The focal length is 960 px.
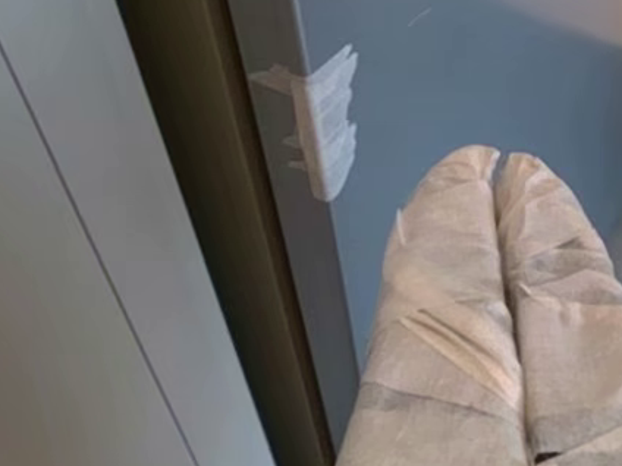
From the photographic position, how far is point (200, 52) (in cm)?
54.1

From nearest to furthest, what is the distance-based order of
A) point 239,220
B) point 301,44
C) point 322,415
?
point 301,44 < point 239,220 < point 322,415

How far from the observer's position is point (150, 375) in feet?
2.123

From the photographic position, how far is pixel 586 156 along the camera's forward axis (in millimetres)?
1008

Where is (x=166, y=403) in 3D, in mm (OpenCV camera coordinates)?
(-99, 116, 677)

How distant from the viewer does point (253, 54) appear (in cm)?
52.4

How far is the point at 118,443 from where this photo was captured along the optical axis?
2.129 feet

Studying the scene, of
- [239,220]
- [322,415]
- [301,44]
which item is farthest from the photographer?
[322,415]

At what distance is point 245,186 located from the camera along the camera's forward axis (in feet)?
2.017

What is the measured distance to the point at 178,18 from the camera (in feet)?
1.737

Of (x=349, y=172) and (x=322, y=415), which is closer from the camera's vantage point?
(x=349, y=172)

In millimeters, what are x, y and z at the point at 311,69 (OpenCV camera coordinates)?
(0, -86, 504)

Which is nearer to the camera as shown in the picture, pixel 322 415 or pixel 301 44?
pixel 301 44

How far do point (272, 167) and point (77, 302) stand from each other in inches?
5.39

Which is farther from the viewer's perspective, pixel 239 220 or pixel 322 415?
pixel 322 415

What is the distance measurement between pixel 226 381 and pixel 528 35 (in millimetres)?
350

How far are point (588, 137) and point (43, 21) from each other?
0.676 meters

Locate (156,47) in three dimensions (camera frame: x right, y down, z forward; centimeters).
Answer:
(-8.7, -10.5, 55.4)

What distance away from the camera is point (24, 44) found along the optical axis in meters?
0.457

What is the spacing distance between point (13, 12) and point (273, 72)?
13.5 centimetres

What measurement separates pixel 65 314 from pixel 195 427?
19.8 cm

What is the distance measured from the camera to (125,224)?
22.26 inches

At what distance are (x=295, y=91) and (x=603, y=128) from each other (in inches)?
23.77
